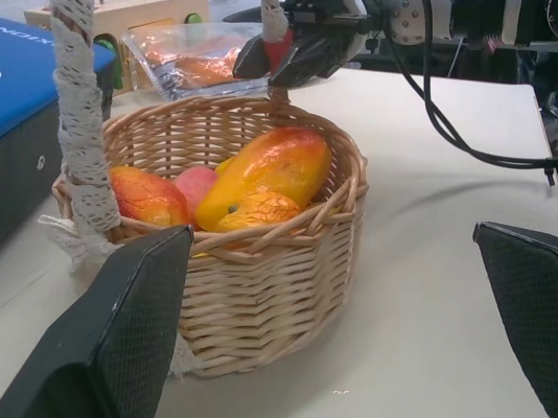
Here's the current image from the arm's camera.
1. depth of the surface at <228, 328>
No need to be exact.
21 cm.
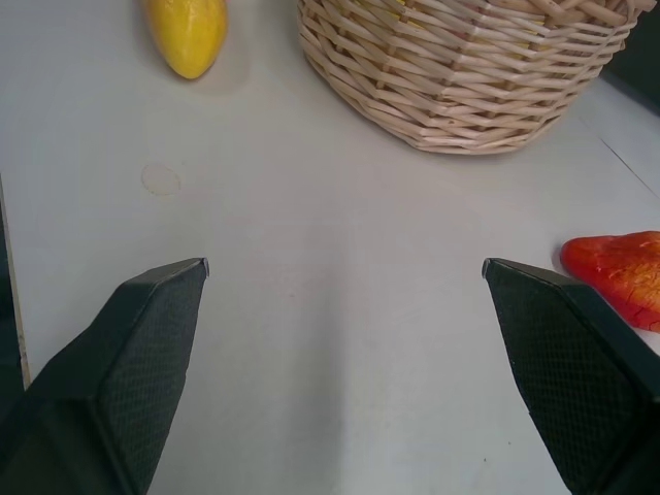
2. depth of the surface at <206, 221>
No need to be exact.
20 cm.
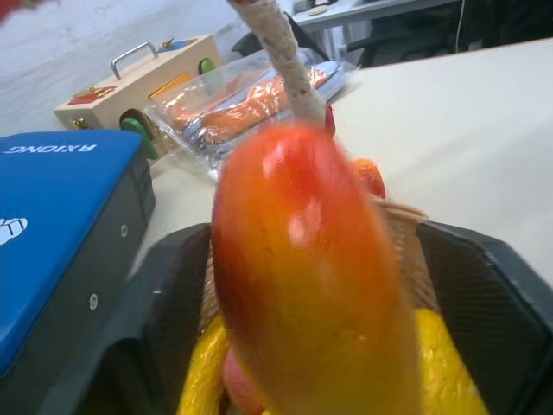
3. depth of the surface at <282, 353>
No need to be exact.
8 cm.
